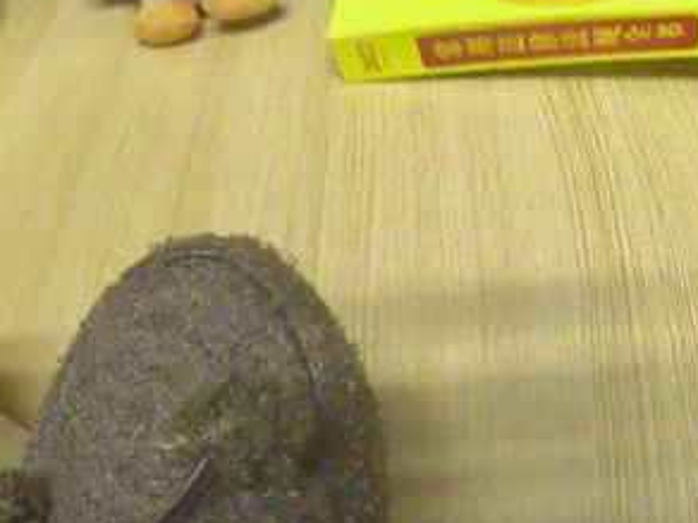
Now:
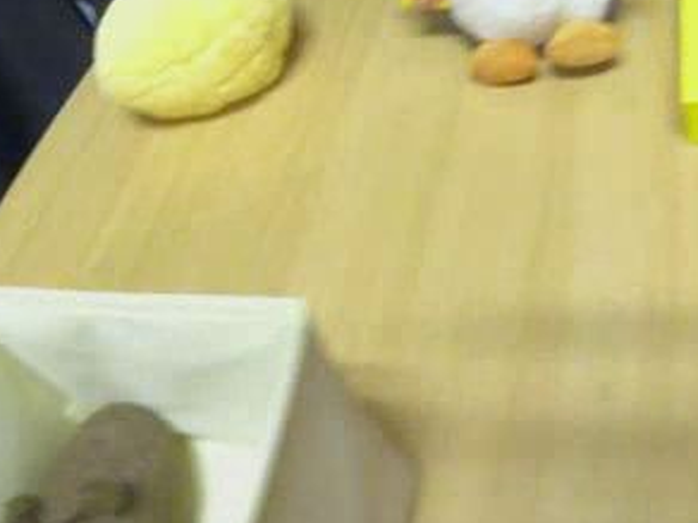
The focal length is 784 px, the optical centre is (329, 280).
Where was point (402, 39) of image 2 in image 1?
[82, 12]
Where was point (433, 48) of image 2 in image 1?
[110, 18]
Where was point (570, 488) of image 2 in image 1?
hidden
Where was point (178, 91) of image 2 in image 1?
out of view
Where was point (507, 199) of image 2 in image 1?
[152, 155]
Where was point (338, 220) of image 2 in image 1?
out of view
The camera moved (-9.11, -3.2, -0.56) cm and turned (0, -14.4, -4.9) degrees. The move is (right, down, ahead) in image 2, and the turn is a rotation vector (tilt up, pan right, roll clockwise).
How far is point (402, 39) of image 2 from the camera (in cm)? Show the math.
Match in image 1: (82, 12)
Lens distortion: too large to triangulate
Estimated depth ≈ 59.7 cm
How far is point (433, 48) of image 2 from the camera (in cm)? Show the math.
Match in image 1: (110, 18)
Lens distortion: too large to triangulate
Estimated depth ≈ 57.8 cm
